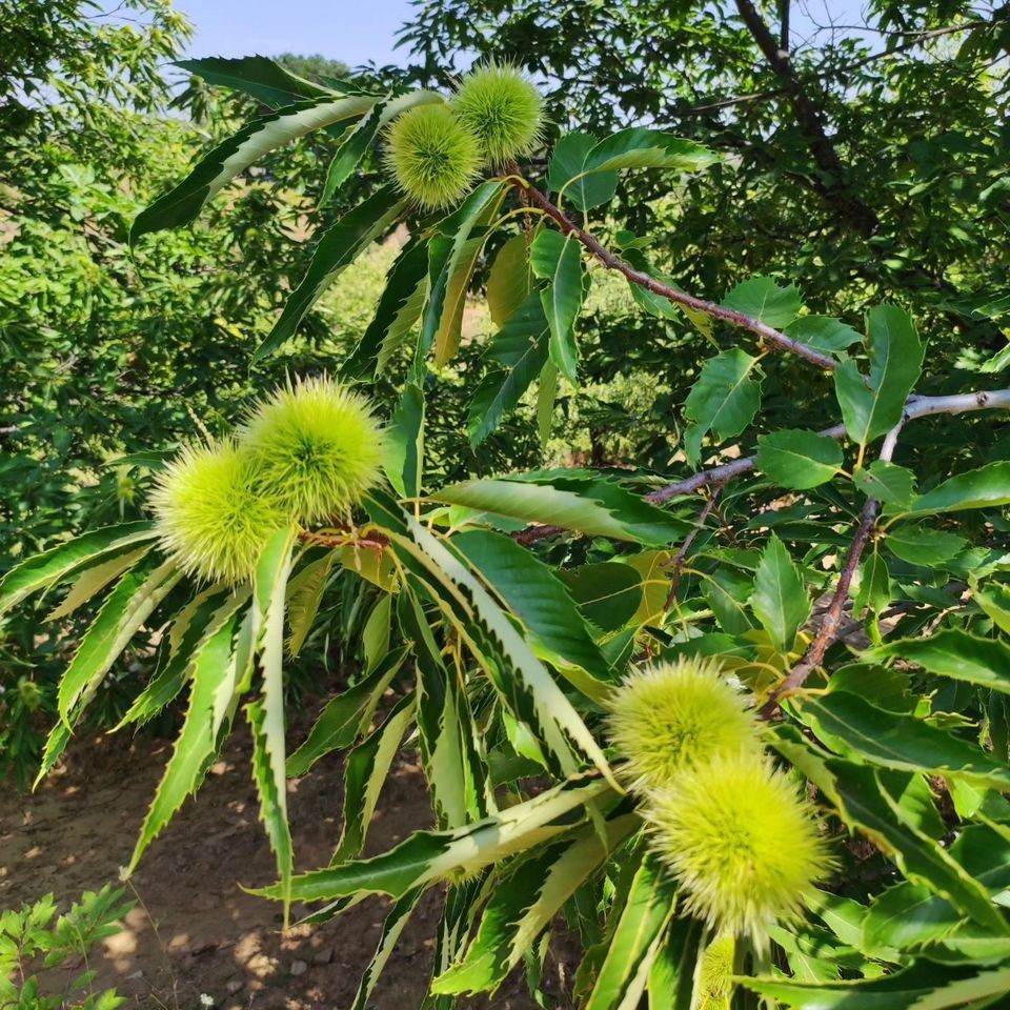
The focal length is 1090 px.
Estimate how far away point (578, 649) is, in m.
0.39
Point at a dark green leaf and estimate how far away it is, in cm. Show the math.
Position in the image: (245, 157)
Edge pixels: (129, 233), (374, 96)
Size in the image = sqrt((374 - 129)^2 + (233 - 96)^2) = 281 px
Real size ≈ 12.0 cm
Depth = focal length * real size / size in the image = 1090 * 12.0 / 281 = 46.5 cm
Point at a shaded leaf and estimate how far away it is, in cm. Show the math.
Position in the image: (780, 596)
Edge pixels: (772, 533), (785, 653)
Size in the image = sqrt((785 - 772)^2 + (653 - 533)^2) = 121 px
Real size ≈ 5.1 cm
Depth = focal length * real size / size in the image = 1090 * 5.1 / 121 = 45.9 cm
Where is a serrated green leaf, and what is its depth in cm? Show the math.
Position in the image: (273, 701)
Edge pixels: (273, 537), (285, 925)
Size in the image = sqrt((285 - 273)^2 + (925 - 537)^2) = 388 px
Real size ≈ 12.5 cm
Depth = focal length * real size / size in the image = 1090 * 12.5 / 388 = 35.1 cm
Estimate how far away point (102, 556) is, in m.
0.41
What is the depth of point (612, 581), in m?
0.51
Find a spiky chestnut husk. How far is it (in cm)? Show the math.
Position in the image: (738, 844)
Edge pixels: (685, 770), (792, 917)
Size in the image = sqrt((792 - 685)^2 + (917 - 770)^2) = 182 px
Real size ≈ 6.1 cm
Depth = focal length * real size / size in the image = 1090 * 6.1 / 182 = 36.5 cm
